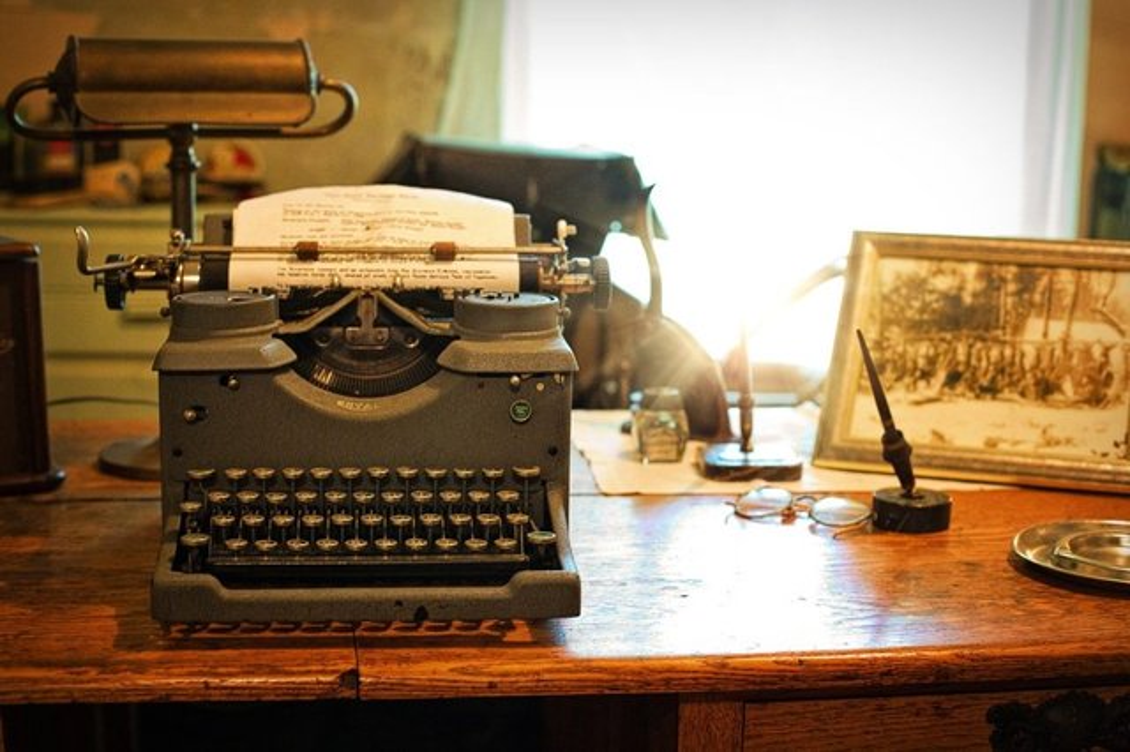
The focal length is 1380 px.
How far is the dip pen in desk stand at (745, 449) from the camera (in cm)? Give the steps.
Edges: (747, 335), (747, 480)
Physical size ≈ 18.9 cm
Apparent size = 480 - 335 = 145 px
Depth = focal length * physical size / apparent size = 1380 * 18.9 / 145 = 179.9 cm
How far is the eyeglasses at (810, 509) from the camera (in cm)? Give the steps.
Edges: (733, 500), (871, 517)
Physical size ≈ 16.4 cm
Apparent size = sqrt((871 - 733)^2 + (517 - 500)^2) = 139 px
Depth = focal length * physical size / apparent size = 1380 * 16.4 / 139 = 162.8 cm
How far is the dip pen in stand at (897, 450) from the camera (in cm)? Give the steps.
Edges: (862, 331), (879, 530)
Physical size ≈ 22.7 cm
Apparent size = sqrt((879 - 862)^2 + (530 - 331)^2) = 200 px
Depth = focal length * physical size / apparent size = 1380 * 22.7 / 200 = 156.6 cm
